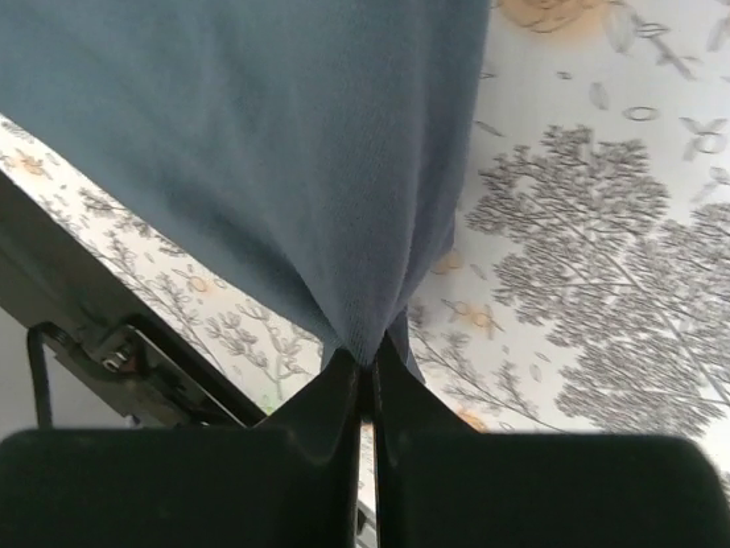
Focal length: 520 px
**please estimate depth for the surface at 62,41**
Somewhere near 190 mm.

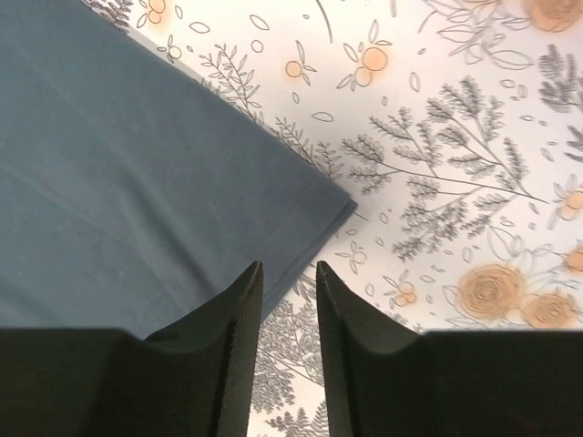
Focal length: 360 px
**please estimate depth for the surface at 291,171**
Somewhere near 209 mm.

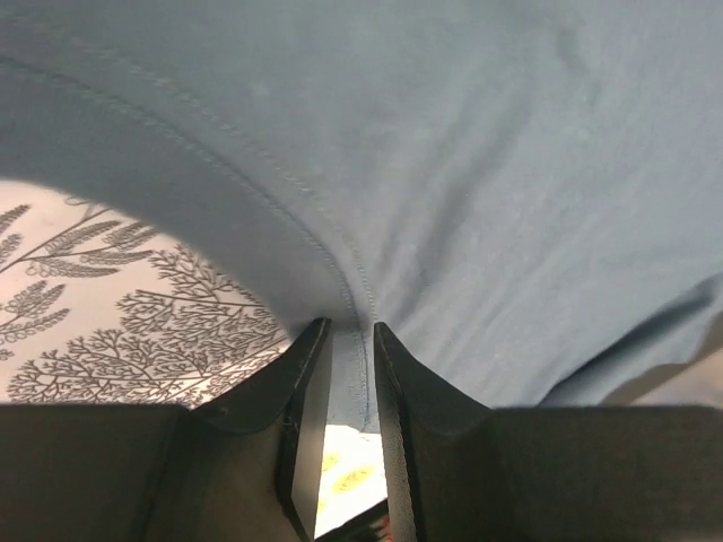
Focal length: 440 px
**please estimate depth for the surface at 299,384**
Somewhere near 89 mm.

